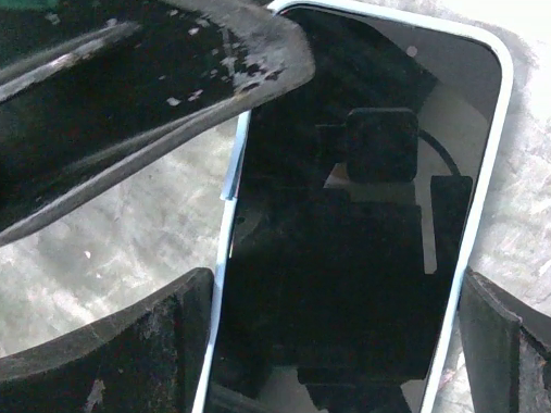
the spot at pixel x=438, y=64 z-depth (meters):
0.13
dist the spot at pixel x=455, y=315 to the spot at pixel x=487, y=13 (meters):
0.09
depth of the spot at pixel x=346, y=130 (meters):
0.14
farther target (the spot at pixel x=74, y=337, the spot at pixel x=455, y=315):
spot at pixel x=455, y=315
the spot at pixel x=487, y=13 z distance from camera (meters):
0.14
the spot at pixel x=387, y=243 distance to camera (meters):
0.14
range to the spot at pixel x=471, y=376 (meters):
0.12
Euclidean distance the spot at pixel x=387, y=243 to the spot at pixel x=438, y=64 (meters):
0.05
